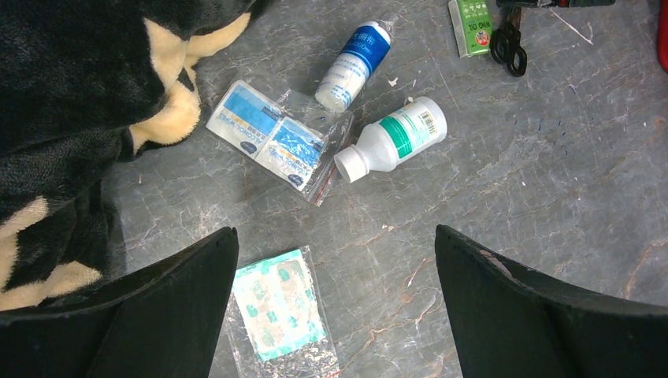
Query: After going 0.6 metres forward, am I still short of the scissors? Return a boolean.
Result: False
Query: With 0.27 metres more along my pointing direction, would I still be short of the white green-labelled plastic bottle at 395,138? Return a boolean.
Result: False
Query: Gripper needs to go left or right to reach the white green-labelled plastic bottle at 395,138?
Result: Right
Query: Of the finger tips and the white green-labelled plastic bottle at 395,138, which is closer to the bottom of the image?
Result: The finger tips
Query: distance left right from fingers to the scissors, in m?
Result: 0.18 metres right
